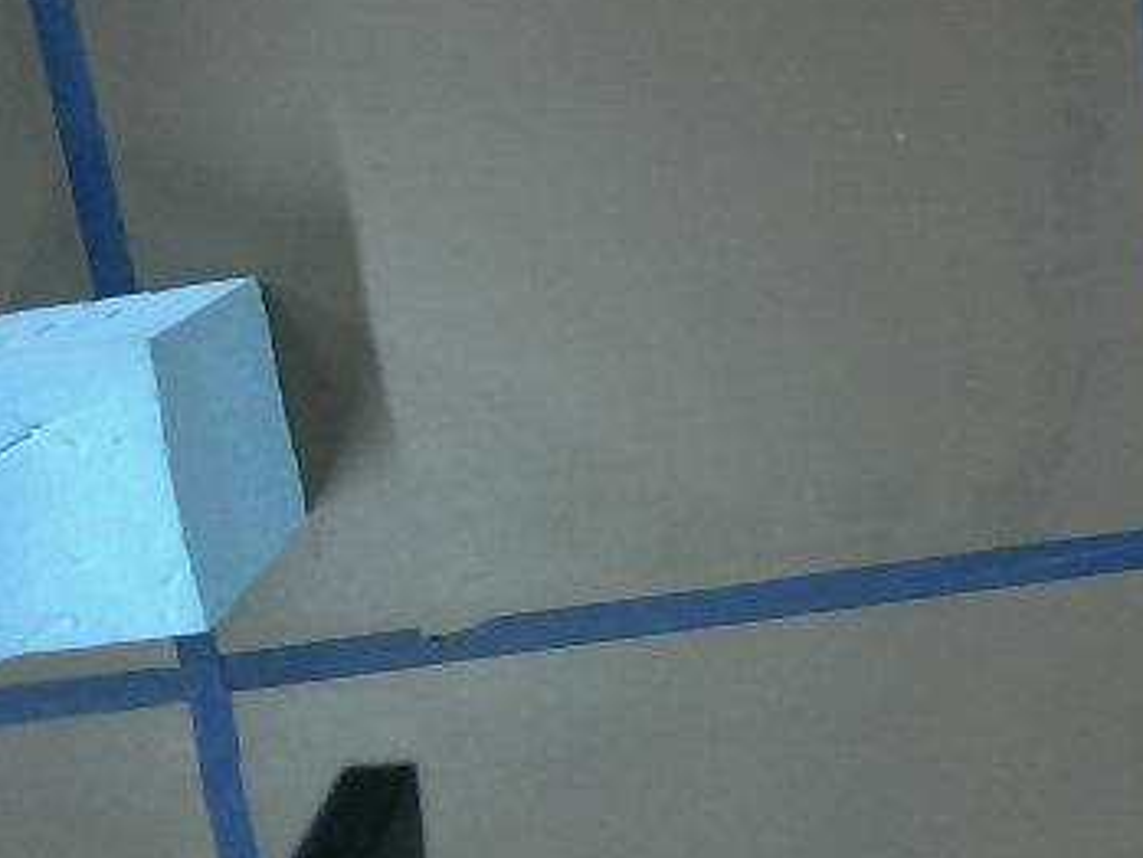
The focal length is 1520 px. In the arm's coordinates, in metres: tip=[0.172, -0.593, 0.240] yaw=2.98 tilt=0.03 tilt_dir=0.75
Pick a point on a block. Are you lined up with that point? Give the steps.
Block: pixel (83, 460)
Spot straight below the gripper: (828, 338)
Offset right in the picture ≈ -0.163 m
Offset up in the picture ≈ -0.010 m
Picture right, in the arm's axes = (cos(yaw), sin(yaw)) = (cos(2.98), sin(2.98)) = (-0.987, 0.161)
Picture up, in the arm's axes = (-sin(yaw), cos(yaw)) = (-0.161, -0.987)
Move = offset right × picture right + offset up × picture up = -0.163 × (-0.987, 0.161) + (-0.010) × (-0.161, -0.987) = (0.162, -0.016) m
Goal = tip + move = (0.172, -0.593) + (0.162, -0.016) = (0.334, -0.609) m
Distance to move = √(0.162² + (-0.016)²) = 0.163 m
Lined up (within 0.02 m)? 0.163 ≥ 0.02, so no
